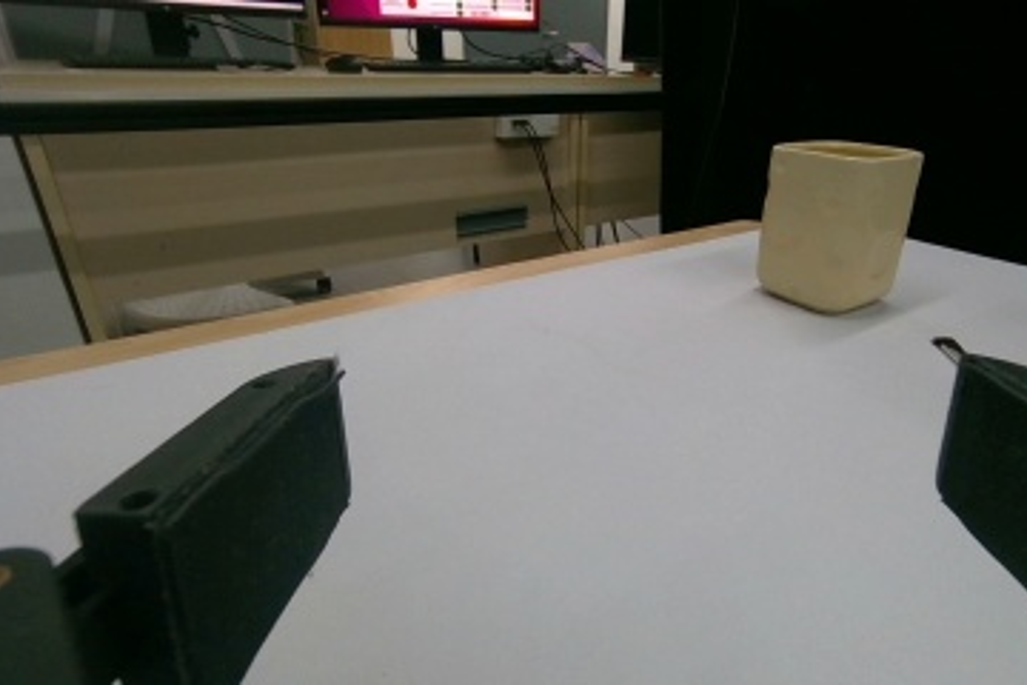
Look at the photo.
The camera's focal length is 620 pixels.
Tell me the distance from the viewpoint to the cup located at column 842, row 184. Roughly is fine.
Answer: 40 cm.
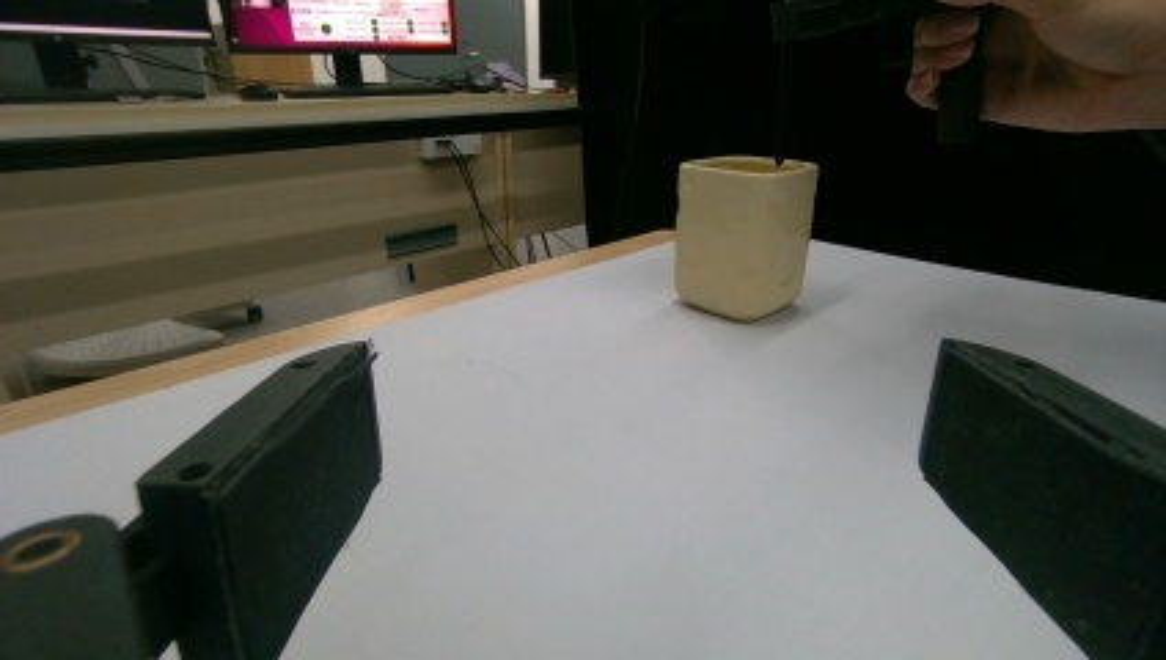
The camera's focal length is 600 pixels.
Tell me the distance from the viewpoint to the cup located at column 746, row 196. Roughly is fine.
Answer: 40 cm.
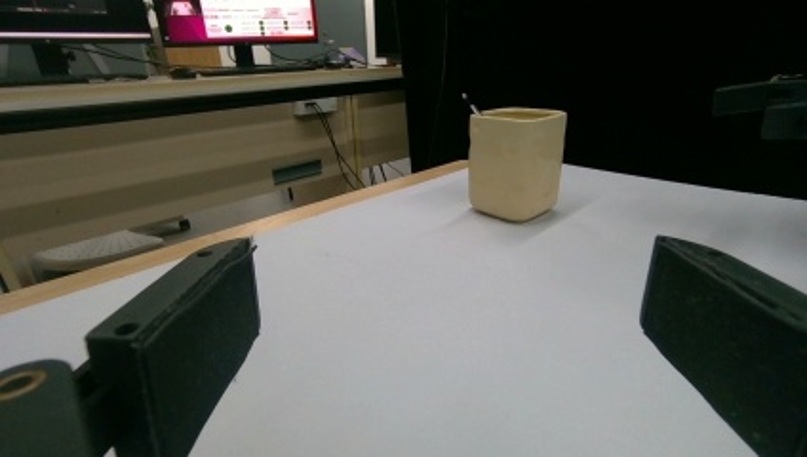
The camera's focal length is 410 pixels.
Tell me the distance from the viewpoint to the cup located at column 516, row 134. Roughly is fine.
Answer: 40 cm.
